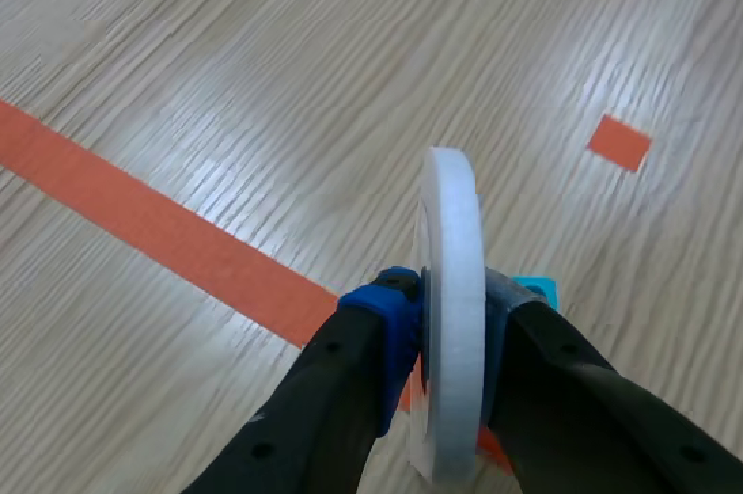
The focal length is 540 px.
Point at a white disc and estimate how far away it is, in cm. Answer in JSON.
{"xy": [447, 405], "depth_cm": 10.8}
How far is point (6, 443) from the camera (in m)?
0.150
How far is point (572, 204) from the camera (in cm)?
18.7
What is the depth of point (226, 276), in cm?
17.2
